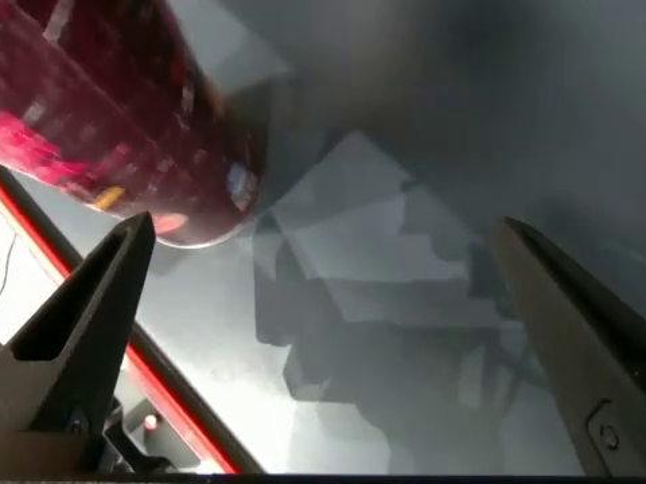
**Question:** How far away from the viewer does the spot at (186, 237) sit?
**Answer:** 19.5 cm

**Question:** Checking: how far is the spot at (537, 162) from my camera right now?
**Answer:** 22.7 cm

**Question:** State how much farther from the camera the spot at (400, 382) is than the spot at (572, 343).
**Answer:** 11.3 cm

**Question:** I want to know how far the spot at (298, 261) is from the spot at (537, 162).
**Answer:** 13.1 cm

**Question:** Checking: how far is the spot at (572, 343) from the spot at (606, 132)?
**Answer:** 18.5 cm

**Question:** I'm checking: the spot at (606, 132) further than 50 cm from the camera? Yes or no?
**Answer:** no

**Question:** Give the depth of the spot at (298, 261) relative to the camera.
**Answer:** 21.7 cm

